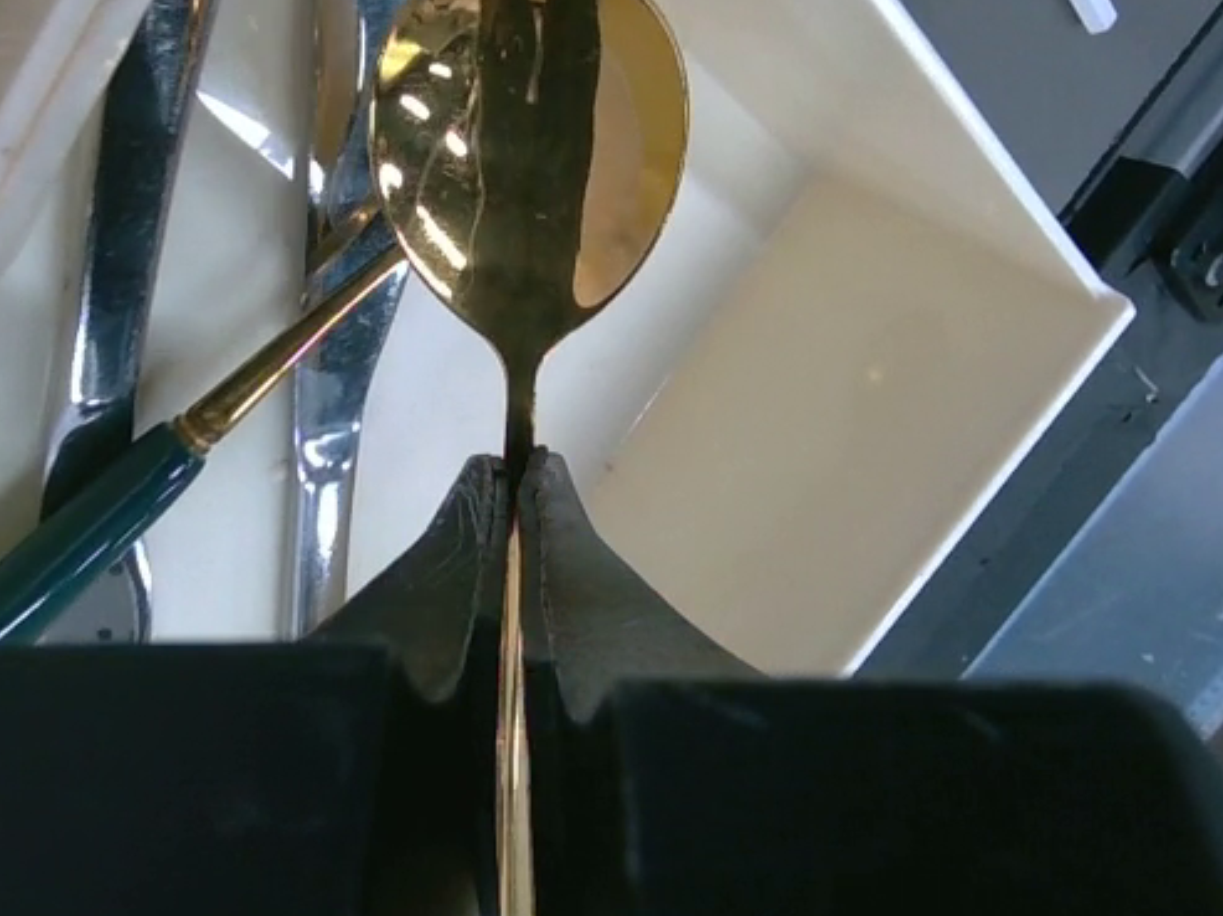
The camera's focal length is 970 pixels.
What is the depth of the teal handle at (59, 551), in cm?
15.7
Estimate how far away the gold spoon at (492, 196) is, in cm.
12.4
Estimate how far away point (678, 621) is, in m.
0.083
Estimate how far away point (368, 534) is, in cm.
20.2
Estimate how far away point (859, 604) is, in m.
0.182
